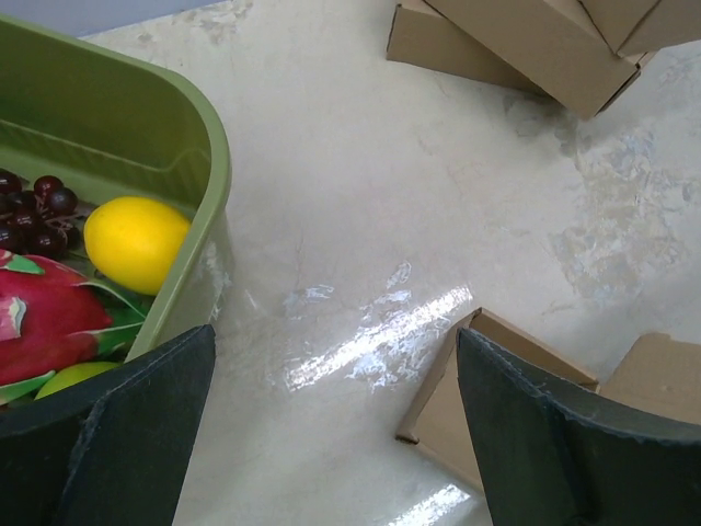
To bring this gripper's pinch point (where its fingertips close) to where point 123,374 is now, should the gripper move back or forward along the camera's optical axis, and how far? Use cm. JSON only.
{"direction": "back", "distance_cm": 5.0}

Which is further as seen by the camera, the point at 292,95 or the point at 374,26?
the point at 374,26

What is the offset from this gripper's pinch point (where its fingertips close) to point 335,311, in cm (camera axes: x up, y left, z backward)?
(-1.5, 1.1, -22.2)

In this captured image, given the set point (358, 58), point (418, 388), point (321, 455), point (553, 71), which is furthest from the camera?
point (358, 58)

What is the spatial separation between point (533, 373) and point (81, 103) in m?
0.317

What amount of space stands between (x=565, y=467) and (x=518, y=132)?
0.450m

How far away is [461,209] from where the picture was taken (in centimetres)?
41.9

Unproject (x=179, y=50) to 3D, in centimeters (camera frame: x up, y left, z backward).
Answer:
(22.7, 18.8, -44.6)

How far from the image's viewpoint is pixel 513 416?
96 millimetres

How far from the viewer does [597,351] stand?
38.5 cm

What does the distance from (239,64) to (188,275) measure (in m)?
0.335

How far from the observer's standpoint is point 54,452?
68 mm

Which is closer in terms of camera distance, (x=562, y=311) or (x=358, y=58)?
(x=562, y=311)

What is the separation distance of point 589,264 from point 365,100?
28.3 centimetres

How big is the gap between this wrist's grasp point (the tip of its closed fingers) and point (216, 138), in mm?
133

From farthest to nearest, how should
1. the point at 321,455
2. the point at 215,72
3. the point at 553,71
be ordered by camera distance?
1. the point at 215,72
2. the point at 553,71
3. the point at 321,455

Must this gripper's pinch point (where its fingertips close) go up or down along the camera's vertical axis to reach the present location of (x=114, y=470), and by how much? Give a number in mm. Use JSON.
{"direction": "down", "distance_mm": 17}

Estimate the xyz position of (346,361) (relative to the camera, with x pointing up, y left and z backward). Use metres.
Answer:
(-0.079, 0.009, -0.356)

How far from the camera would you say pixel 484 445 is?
115mm

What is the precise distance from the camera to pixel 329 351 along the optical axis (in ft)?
1.173

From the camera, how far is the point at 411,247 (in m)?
0.399

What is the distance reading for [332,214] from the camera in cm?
40.1

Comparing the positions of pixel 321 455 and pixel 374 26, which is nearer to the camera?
pixel 321 455

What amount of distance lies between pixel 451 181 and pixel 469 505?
0.290 metres

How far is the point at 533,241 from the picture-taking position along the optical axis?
1.368 feet

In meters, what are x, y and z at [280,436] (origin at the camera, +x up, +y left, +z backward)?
(-0.132, 0.060, -0.330)

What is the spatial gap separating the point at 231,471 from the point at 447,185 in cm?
31.8
